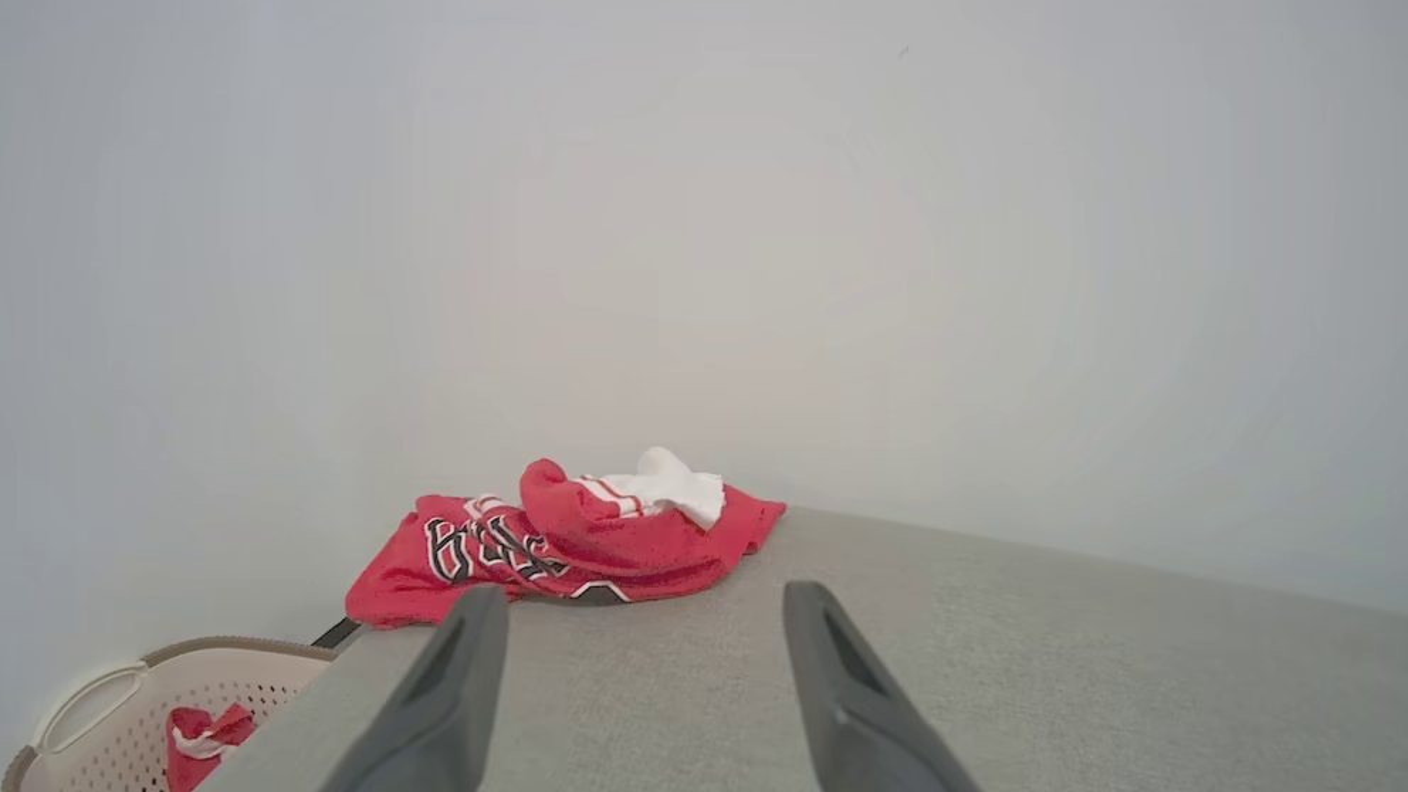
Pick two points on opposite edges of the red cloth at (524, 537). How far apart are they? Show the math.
Actual size ≈ 27.3 cm
Opposite edges: (377, 554), (785, 508)
Size in pixels = √((785 − 377)² + (554 − 508)²) = 411 px
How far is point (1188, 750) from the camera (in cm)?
30.2
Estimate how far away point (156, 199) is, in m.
0.611
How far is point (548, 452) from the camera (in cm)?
75.6
